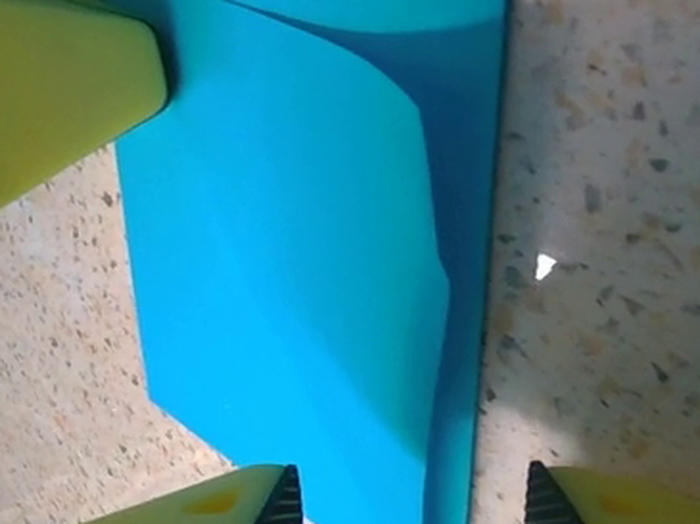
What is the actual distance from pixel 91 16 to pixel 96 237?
0.070 meters

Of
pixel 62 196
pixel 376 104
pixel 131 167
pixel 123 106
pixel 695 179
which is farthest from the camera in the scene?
pixel 62 196

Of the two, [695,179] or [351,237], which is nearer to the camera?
[695,179]

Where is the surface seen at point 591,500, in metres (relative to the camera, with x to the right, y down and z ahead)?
(0.025, 0.024, 0.077)

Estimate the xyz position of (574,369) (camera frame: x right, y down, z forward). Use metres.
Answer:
(0.028, 0.013, 0.091)

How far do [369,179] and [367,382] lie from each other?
3.4 centimetres

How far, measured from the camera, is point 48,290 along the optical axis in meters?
0.210

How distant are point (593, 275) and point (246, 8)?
0.065 m

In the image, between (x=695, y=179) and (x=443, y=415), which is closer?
(x=695, y=179)

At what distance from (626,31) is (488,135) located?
0.068ft

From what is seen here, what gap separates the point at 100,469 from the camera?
22.6 centimetres

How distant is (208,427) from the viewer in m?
0.166

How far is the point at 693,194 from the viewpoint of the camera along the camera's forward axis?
7.3cm

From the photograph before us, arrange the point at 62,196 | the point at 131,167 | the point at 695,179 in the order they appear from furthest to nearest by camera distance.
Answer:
the point at 62,196, the point at 131,167, the point at 695,179

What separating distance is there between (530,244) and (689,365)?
23 millimetres

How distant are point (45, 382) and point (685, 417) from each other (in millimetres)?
204

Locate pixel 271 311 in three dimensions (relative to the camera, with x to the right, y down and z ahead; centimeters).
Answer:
(-1.4, 0.9, 13.3)

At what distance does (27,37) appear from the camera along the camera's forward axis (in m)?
0.111

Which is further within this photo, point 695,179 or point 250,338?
point 250,338

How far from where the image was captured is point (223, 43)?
119 millimetres

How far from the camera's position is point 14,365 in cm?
25.4

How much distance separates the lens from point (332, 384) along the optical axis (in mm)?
126

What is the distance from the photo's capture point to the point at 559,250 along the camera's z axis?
87 millimetres
